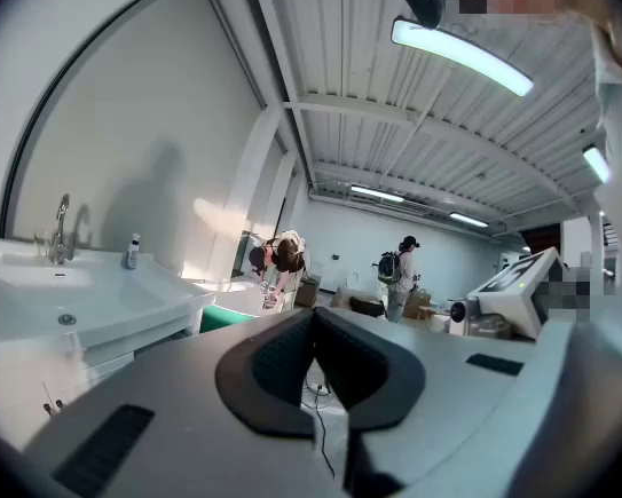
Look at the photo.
1. point (384, 212) vs point (199, 321), which is further away
1. point (199, 321) 2. point (384, 212)
2
2. Which sits further from the lens, point (171, 214) or point (285, 157)?
1. point (285, 157) 2. point (171, 214)
1
3. Which is nearest the camera out of point (253, 87) and point (455, 171)?
1. point (455, 171) 2. point (253, 87)
2
4. For this image, determine the depth of point (330, 271).
1. 8.57 m 2. 40.54 m 3. 3.94 m 4. 18.64 m
3
5. In three-dimensional space, how far apart are point (455, 171) and point (199, 321)?
1. 2.23 m 2. 8.07 m 3. 3.43 m 4. 5.26 m
3
